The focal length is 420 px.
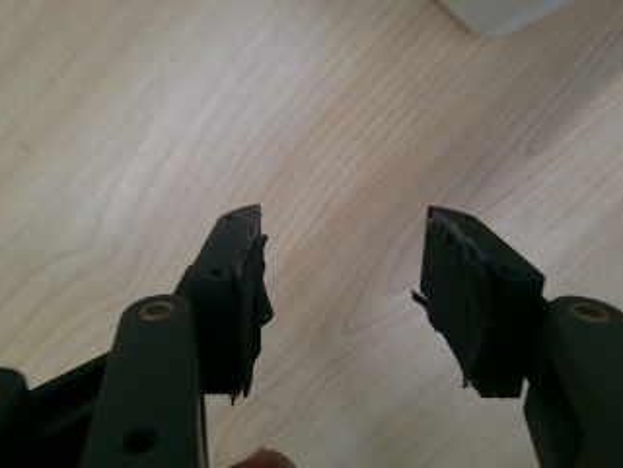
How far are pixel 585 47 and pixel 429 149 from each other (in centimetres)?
7.9

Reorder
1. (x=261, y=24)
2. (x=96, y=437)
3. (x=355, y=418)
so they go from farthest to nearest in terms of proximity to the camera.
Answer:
(x=355, y=418) > (x=261, y=24) > (x=96, y=437)

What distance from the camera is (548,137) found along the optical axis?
7.55 inches

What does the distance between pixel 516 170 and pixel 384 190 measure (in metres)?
0.061

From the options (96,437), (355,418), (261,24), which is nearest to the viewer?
(96,437)

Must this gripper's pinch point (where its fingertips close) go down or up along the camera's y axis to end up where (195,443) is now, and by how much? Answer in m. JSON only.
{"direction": "down", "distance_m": 0.016}

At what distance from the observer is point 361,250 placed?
7.81 inches

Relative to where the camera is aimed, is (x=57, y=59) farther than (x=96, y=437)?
Yes

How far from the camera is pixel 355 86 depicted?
186 mm

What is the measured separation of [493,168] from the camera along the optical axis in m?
0.194

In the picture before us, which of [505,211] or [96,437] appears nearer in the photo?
[96,437]

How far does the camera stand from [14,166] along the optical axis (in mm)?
189

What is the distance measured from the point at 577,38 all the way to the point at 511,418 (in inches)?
7.12

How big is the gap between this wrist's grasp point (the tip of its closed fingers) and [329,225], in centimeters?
8.3

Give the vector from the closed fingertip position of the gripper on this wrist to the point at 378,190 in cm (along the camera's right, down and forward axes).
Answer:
(2.4, -2.8, 8.0)

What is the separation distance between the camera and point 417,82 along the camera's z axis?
0.612 feet

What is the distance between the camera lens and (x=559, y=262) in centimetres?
20.2

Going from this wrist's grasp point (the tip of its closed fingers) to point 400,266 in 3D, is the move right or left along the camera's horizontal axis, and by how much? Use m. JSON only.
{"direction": "right", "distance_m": 0.035}

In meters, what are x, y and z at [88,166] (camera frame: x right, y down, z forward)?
(-0.102, -0.031, 0.190)

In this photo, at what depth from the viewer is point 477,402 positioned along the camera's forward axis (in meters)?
0.212

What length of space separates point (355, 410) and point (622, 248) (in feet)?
0.490

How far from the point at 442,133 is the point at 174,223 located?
129 millimetres

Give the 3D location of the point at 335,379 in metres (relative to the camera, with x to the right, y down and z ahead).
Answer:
(0.012, 0.072, 0.209)

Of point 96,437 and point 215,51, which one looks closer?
point 96,437

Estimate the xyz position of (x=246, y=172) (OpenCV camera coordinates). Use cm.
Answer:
(-3.0, -2.8, 19.1)

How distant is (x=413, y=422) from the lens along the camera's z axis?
8.41 inches

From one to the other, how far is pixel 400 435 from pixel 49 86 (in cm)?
23.4
